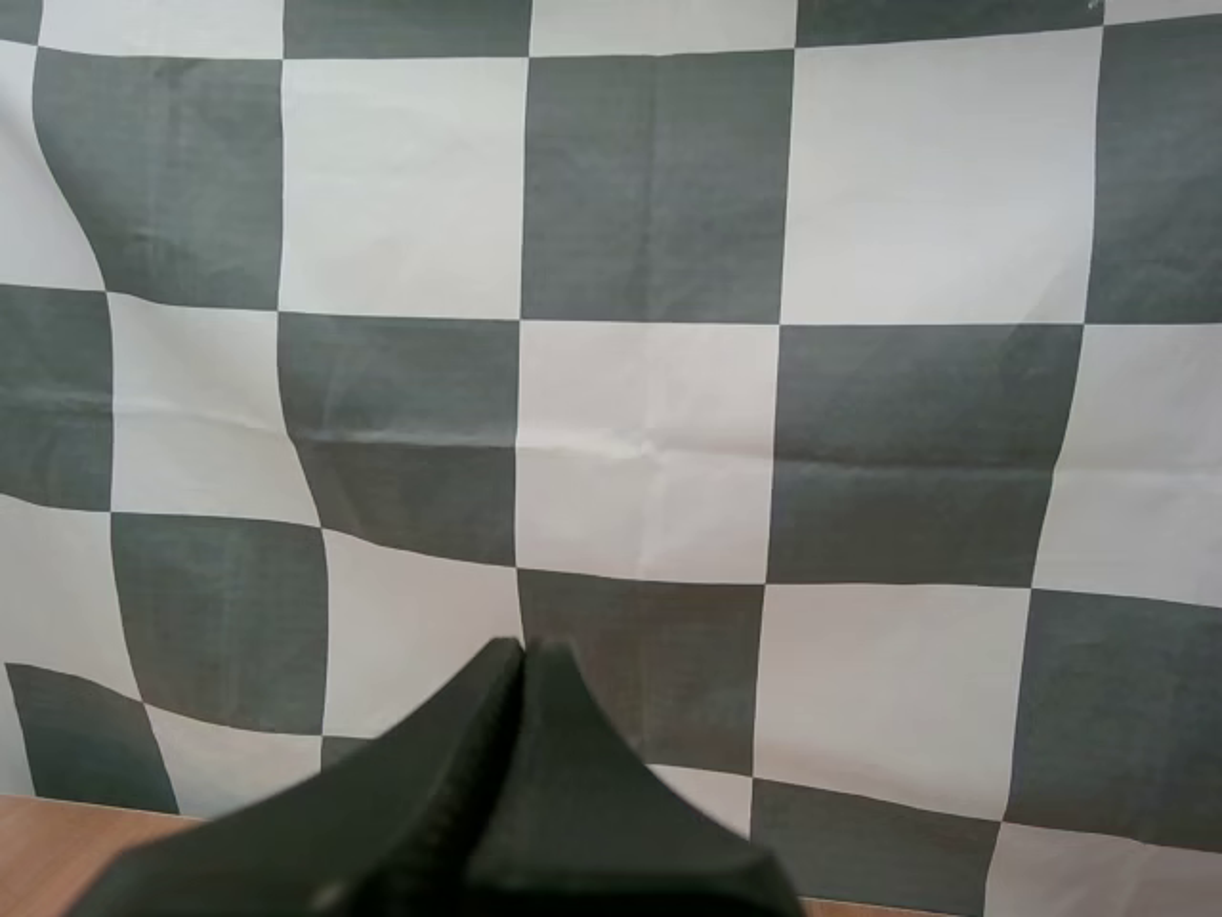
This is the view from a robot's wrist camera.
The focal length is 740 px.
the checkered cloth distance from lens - 41.6 cm
